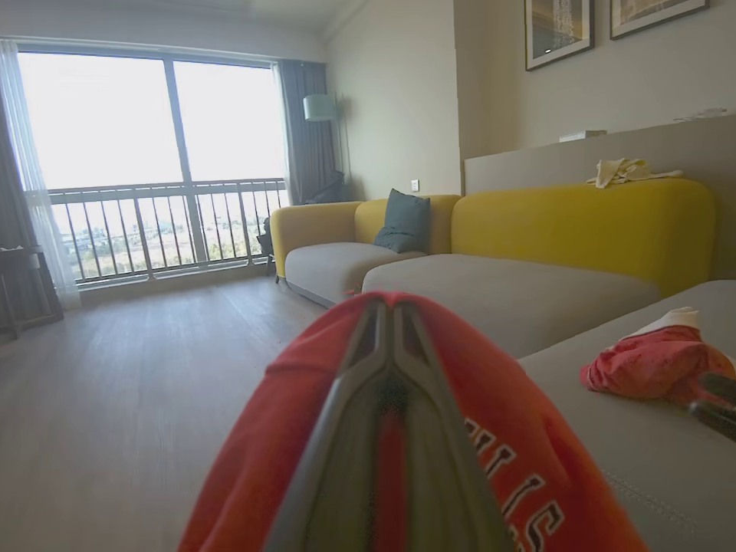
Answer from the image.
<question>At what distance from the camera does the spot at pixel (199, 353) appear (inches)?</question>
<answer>Estimated at 73.6 inches.</answer>
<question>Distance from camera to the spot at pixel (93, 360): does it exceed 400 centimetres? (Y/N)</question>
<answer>N</answer>
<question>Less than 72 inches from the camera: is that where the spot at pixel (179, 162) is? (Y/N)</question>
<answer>N</answer>
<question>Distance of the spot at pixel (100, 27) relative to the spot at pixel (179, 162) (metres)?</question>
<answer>It comes to 1.078 metres.</answer>
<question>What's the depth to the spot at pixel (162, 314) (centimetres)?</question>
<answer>The camera is 266.5 centimetres from the spot at pixel (162, 314).</answer>
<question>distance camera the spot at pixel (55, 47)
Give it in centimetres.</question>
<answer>Estimated at 281.5 centimetres.</answer>
